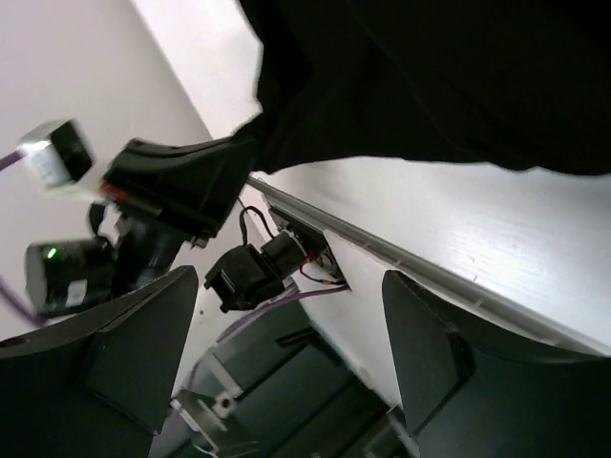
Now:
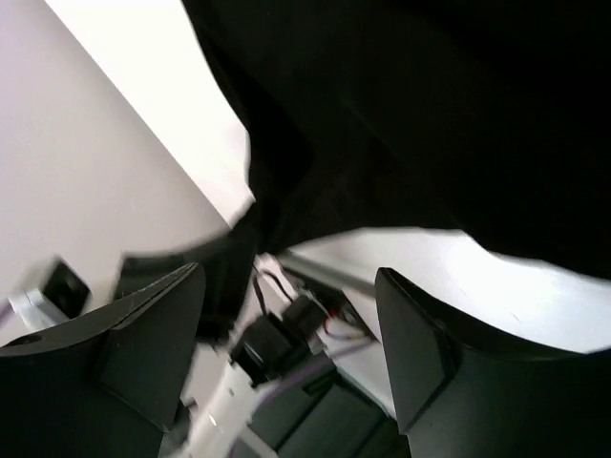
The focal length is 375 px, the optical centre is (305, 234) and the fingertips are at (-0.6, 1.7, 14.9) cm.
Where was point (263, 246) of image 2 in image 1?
[259, 162]
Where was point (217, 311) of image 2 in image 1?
[202, 209]
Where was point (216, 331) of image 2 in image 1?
[198, 230]
